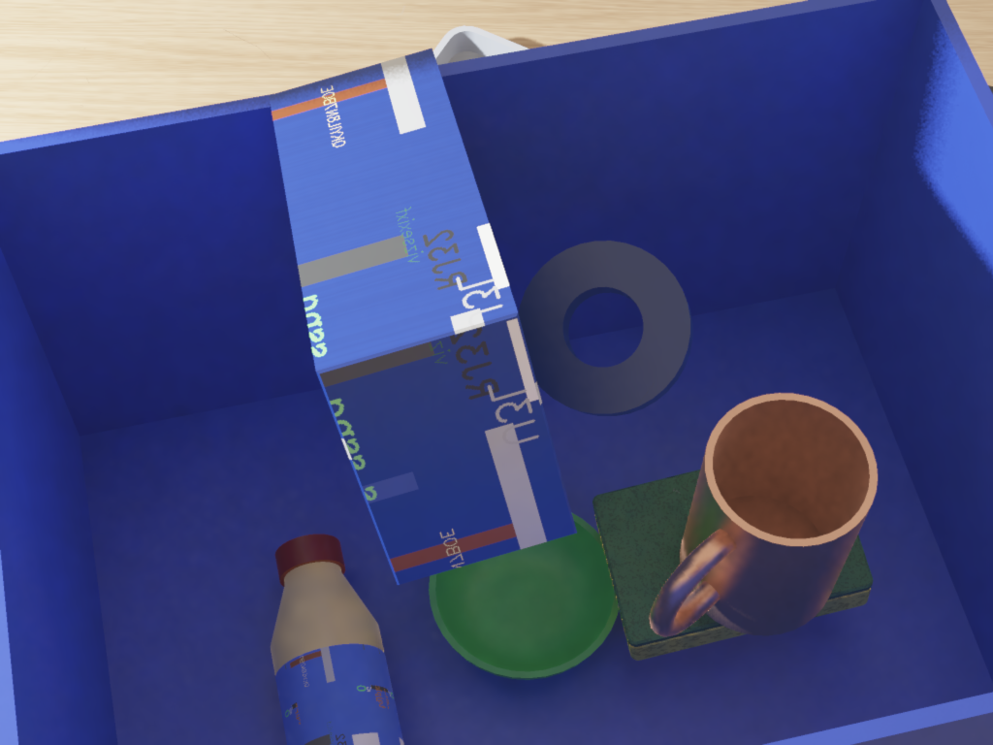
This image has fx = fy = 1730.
### Find the distance between the mug at (778, 492) and the camera. Answer in mm. Return JSON.
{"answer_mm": 739}

### Distance from camera: which is greater, the box at (415, 320) or the bottle at (329, 653)? Return JSON.
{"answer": "bottle"}

### How far into the scene is the spot at pixel (920, 514), counting from the camera? Answer in mm. Return JSON.
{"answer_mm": 823}

### Can you tell me which is farther away, the spot at pixel (724, 87) or the spot at pixel (752, 389)? Return JSON.
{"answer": "spot at pixel (752, 389)"}

### the depth at the spot at pixel (618, 301)? Answer in mm. Return JSON.
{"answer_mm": 852}

### Give me the direct distance from the spot at pixel (618, 301) to the bottle at (329, 653). Answer in mm. Return JSON.
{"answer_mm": 234}

